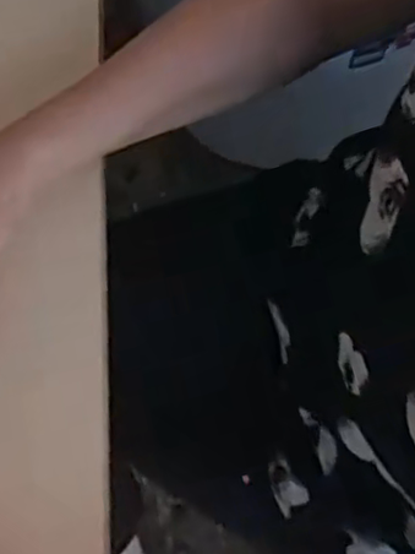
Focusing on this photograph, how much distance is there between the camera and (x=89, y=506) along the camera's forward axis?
1.440ft

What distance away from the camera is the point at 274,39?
0.434 meters

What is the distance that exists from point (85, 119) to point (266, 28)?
118 millimetres

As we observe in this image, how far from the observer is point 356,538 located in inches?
19.86

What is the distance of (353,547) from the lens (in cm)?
50.9

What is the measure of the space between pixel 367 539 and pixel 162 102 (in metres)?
0.297

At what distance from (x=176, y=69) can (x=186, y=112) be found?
0.032 metres

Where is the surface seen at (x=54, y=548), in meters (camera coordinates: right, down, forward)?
(-0.084, 0.144, 0.428)

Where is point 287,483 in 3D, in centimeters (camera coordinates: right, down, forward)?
(5.1, 13.3, 52.6)

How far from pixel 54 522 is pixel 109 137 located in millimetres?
217

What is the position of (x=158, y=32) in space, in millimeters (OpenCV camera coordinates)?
(-29, -144, 428)

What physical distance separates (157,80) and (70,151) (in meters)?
0.065

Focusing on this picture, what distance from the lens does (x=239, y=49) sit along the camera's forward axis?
0.433m

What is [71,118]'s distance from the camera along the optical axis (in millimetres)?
413

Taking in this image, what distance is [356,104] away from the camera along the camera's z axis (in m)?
0.681

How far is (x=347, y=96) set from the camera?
68.8cm

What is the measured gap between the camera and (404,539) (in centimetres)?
47.5
